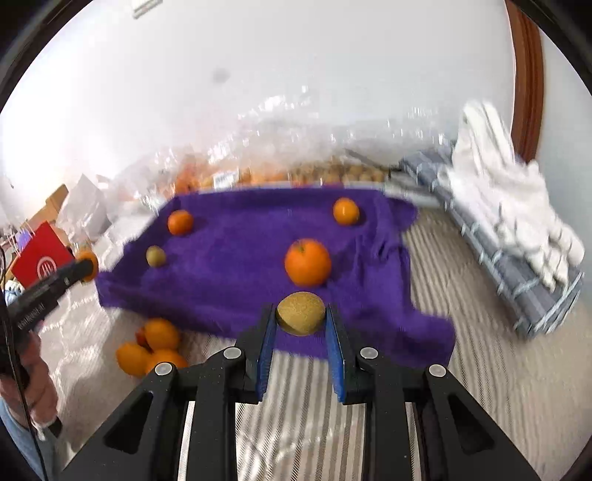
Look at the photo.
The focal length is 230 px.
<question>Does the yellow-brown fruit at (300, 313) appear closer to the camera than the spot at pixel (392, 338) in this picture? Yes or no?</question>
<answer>yes</answer>
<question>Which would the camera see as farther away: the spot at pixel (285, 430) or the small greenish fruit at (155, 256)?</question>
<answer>the small greenish fruit at (155, 256)</answer>
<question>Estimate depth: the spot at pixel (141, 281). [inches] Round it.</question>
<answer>10 inches</answer>
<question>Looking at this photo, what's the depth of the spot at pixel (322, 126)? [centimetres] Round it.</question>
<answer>33 centimetres</answer>
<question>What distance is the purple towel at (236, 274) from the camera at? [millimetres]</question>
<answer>237 millimetres</answer>
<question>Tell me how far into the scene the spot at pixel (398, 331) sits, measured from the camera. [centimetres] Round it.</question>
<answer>13 centimetres</answer>
